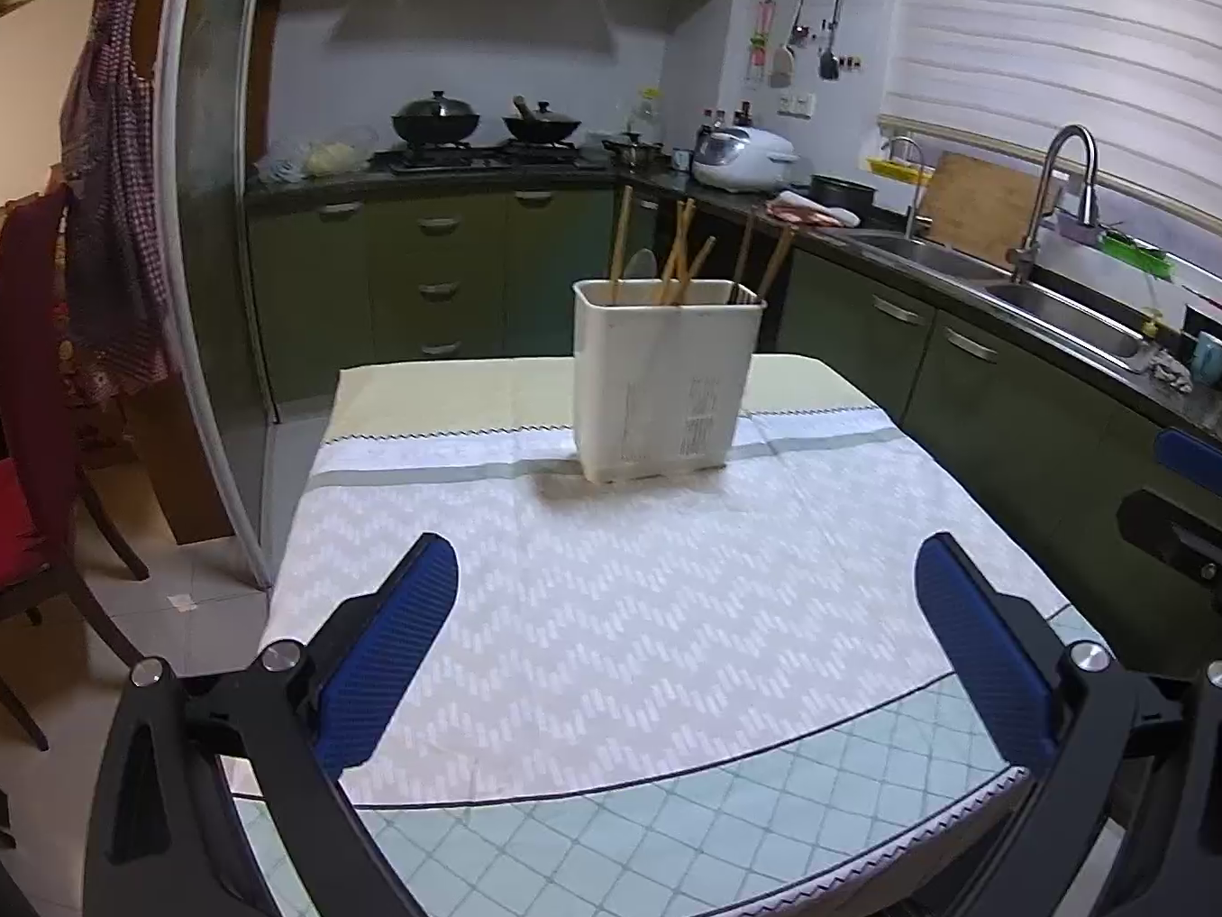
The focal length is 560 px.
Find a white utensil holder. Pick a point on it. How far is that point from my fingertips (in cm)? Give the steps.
Where the fingertips would meet: at (684, 531), depth ≈ 13.1 cm
White utensil holder: at (666, 379), depth ≈ 42.5 cm
Forward = object depth - fingertip depth = 42.5 - 13.1 = 29.4 cm
Right of the fingertips ≈ -1.4 cm
Down from the fingertips ≈ -4.0 cm
Distance = √(forward² + right² + down²) = √(29.4² + (-1.4)² + (-4.0)²) = 29.7 cm
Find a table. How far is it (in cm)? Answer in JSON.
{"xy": [655, 631], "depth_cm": 32.7}
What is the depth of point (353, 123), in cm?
165.8
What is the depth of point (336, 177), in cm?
141.9
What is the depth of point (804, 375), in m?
0.700
